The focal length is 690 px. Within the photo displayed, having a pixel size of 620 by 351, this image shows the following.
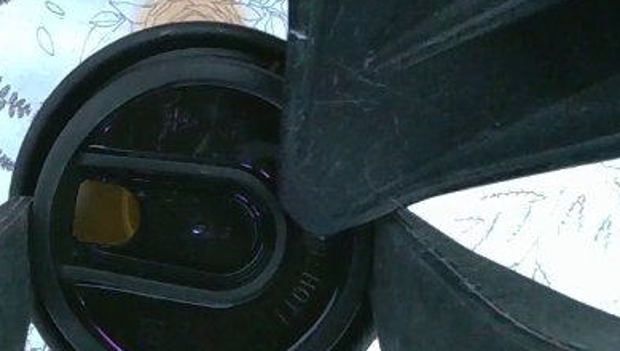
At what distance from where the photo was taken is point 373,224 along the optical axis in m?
0.138

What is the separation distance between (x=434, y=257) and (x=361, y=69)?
3.1cm

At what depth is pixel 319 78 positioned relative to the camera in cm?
11.5

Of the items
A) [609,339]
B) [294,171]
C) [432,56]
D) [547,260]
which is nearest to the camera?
[609,339]

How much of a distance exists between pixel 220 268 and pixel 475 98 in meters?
0.065

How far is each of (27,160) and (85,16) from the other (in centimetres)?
13.0

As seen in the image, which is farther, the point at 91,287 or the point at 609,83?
the point at 91,287

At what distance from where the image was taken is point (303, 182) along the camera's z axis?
0.426 feet

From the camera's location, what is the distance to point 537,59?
9.9cm

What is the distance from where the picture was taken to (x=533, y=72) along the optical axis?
0.329 feet

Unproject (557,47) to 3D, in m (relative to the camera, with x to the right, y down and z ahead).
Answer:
(0.033, -0.018, 0.097)

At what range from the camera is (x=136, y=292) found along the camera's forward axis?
0.136 metres

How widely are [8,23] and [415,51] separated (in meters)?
0.202

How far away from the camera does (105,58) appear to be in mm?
146

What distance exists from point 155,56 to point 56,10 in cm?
13.0

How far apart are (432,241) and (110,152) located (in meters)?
0.066

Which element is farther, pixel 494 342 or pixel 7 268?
pixel 7 268

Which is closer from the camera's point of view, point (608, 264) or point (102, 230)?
point (102, 230)

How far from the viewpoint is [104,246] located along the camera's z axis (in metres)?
0.140

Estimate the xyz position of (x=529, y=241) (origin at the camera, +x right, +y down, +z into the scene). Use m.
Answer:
(0.083, 0.025, 0.281)

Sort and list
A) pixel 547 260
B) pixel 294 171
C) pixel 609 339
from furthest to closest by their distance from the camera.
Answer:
pixel 547 260 → pixel 294 171 → pixel 609 339

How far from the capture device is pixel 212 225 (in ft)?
0.468

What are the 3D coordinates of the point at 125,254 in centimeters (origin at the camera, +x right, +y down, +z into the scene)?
(-3.9, 1.6, 14.1)
